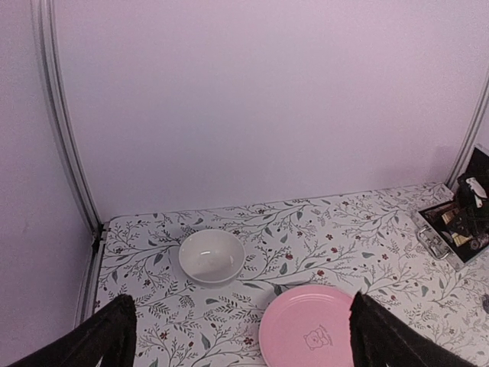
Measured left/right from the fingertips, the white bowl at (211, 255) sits 60 mm to the left.
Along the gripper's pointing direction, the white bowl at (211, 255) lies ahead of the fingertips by 305 mm.
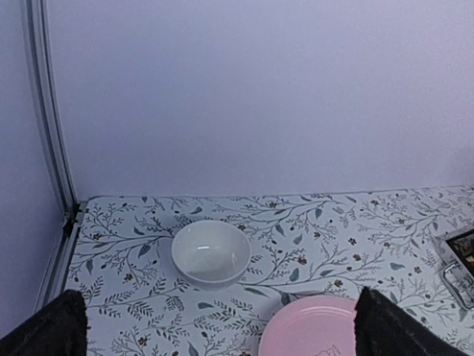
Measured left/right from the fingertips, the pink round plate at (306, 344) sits 118 mm to the right.
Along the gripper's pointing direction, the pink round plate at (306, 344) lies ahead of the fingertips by 167 mm.
